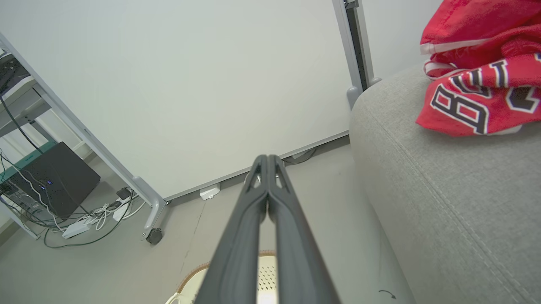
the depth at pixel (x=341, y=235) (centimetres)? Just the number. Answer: 57.5
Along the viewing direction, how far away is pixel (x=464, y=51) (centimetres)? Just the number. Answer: 22.8
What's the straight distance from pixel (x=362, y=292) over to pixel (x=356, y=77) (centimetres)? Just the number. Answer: 61.7
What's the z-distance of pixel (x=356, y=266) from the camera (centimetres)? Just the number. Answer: 49.7
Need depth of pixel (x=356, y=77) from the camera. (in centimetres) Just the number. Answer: 68.6
